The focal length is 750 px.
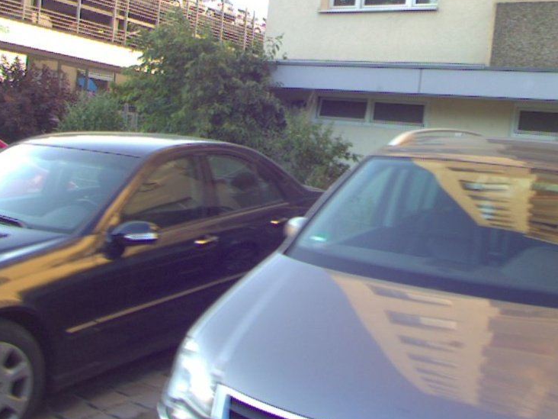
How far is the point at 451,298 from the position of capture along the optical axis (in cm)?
287

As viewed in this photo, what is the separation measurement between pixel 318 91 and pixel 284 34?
6.10 ft

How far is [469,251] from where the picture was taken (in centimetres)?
428

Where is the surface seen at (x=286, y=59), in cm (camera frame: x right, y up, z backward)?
(14, 285, -1471)

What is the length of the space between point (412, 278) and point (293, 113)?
39.5 feet

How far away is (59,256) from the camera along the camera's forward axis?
3757 millimetres

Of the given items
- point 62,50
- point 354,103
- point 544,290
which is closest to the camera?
point 544,290

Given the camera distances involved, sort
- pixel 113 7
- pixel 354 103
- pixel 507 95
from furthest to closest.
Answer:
pixel 113 7 → pixel 354 103 → pixel 507 95

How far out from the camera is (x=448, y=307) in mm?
2766

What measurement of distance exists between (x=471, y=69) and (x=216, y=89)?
4627mm

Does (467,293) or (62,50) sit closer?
(467,293)

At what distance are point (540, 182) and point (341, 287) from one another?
3.77 feet

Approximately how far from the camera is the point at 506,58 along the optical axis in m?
12.0

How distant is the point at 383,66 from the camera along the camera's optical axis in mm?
13711

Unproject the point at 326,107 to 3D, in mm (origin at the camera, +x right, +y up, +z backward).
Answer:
(939, 1910, -14607)

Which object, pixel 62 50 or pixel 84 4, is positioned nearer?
pixel 62 50

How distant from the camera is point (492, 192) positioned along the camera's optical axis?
3544mm

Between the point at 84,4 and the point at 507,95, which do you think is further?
the point at 84,4

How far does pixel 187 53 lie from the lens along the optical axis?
14026 mm

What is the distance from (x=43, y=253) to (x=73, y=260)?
151 millimetres

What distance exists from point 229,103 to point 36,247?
34.0ft

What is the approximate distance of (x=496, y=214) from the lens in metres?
3.63

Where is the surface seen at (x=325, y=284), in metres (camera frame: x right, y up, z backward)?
(0.19, -0.29, -3.05)
